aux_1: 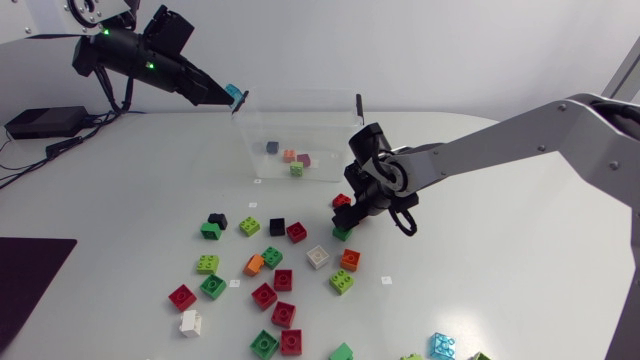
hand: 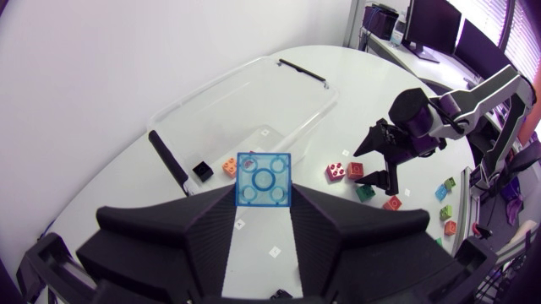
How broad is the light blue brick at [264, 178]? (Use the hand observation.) 3.1 cm
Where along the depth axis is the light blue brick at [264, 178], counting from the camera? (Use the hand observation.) 10.6 cm
